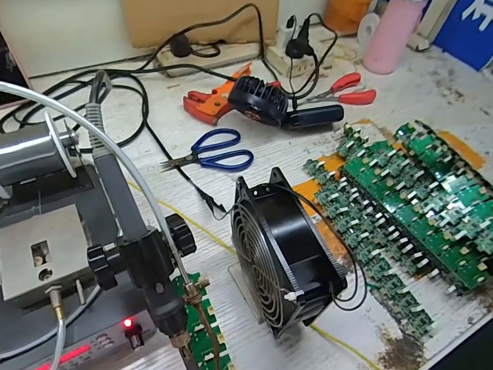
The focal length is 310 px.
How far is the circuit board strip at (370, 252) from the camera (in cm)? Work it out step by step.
Opposite edges: (304, 166), (432, 322)
Actual size parallel to the image plane: about 25.3 cm
Size in pixels = sqrt((432 - 304)^2 + (322 - 166)^2) = 202 px
Depth = focal length * actual size / size in pixels = 310 * 25.3 / 202 = 38.8 cm
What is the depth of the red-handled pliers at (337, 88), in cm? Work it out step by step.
Opposite edges: (307, 99), (374, 99)
Actual size parallel to the image plane: about 12.3 cm
Size in pixels = 374 - 307 = 67 px
Depth = focal length * actual size / size in pixels = 310 * 12.3 / 67 = 56.9 cm
